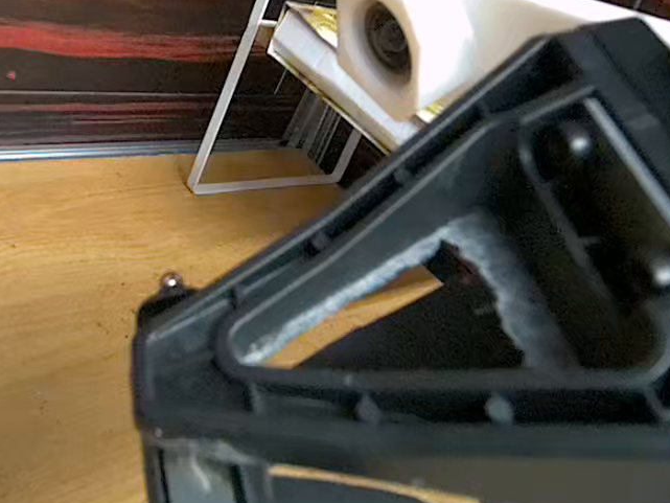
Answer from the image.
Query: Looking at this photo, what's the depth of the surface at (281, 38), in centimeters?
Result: Approximately 49.2 centimeters
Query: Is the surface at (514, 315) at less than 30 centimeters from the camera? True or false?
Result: True
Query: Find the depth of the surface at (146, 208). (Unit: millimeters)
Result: Approximately 577 millimeters
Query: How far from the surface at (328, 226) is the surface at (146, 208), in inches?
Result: Approximately 19.5 inches
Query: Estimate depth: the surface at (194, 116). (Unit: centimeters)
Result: Approximately 73.5 centimeters
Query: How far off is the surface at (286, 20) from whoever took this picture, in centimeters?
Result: Approximately 49.1 centimeters
